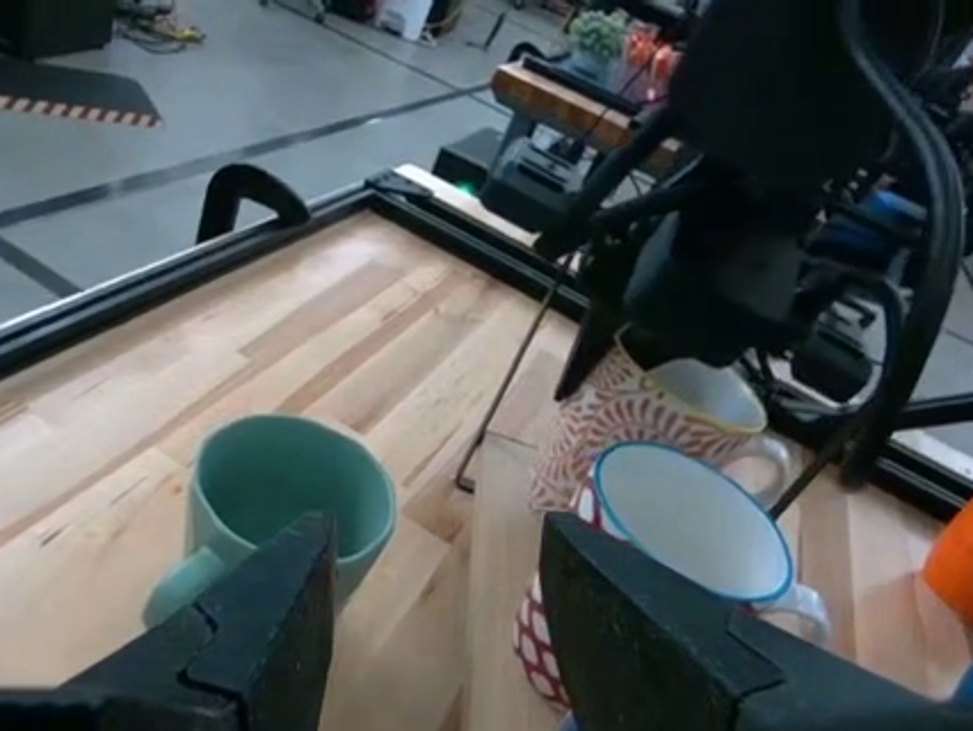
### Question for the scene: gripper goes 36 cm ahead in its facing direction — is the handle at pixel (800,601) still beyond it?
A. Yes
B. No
B.

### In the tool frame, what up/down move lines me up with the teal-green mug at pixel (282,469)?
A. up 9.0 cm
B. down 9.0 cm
B.

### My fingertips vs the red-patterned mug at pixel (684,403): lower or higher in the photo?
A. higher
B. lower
B.

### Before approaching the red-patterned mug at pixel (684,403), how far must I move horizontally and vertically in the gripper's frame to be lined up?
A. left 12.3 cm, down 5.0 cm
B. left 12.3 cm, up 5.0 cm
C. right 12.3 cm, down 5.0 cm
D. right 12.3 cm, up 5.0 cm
C.

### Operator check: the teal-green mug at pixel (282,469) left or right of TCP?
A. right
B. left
B.

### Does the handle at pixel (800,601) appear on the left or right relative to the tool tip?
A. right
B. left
A.

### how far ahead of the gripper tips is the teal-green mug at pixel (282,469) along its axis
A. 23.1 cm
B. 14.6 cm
A.

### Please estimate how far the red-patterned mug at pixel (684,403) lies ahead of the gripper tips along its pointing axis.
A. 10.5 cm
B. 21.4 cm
B.

